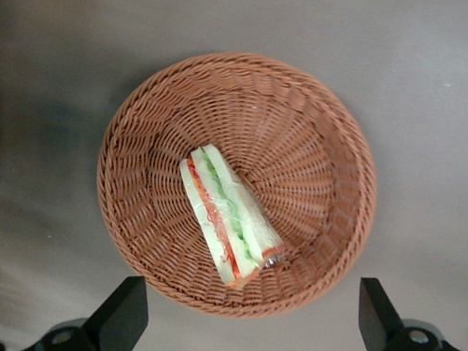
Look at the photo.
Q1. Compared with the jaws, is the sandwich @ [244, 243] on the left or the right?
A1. My answer: left.

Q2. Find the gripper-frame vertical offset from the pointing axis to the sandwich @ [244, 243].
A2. For the arm to point straight at the sandwich @ [244, 243], its up/down shift in gripper coordinates is 0.045 metres down.

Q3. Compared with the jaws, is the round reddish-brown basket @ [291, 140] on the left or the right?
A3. My answer: right.

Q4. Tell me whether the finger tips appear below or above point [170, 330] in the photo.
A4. The finger tips appear above point [170, 330] in the photo.

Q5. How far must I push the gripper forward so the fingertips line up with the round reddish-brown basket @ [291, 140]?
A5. 0.246 metres more.

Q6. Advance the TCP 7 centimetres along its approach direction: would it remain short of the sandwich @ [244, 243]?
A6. Yes

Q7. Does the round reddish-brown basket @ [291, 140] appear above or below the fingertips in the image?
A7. The round reddish-brown basket @ [291, 140] appears above the fingertips in the image.

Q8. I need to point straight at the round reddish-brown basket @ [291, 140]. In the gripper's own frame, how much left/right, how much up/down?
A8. The gripper should go 0.024 metres to the right and 0.041 metres up.

